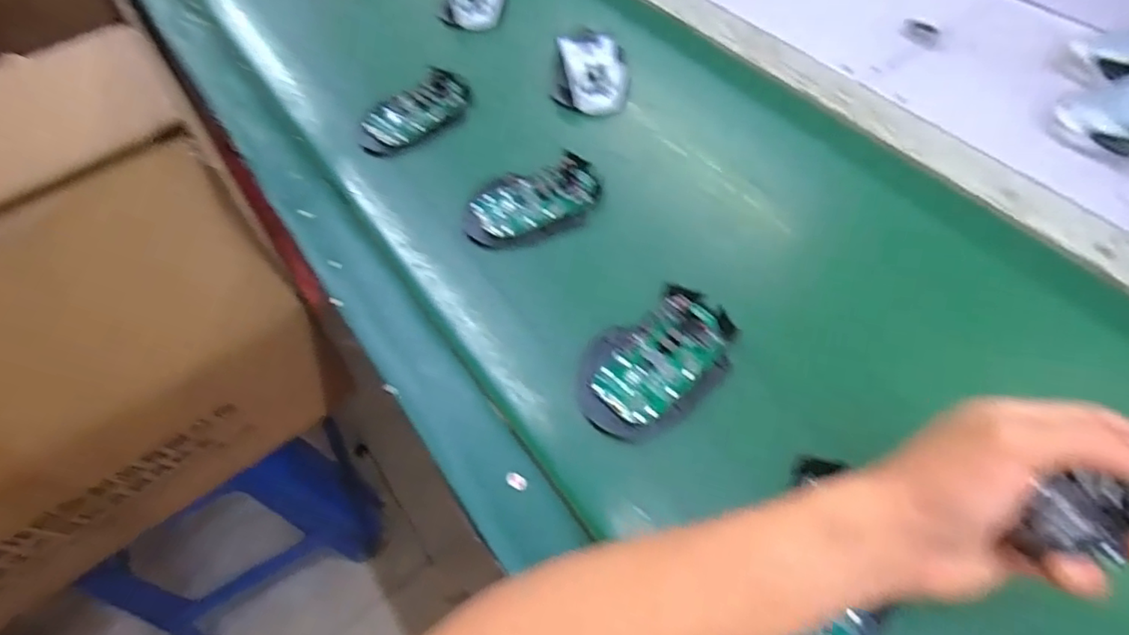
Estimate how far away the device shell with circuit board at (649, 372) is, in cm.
39.6
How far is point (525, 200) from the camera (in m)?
0.476
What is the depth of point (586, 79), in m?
0.549
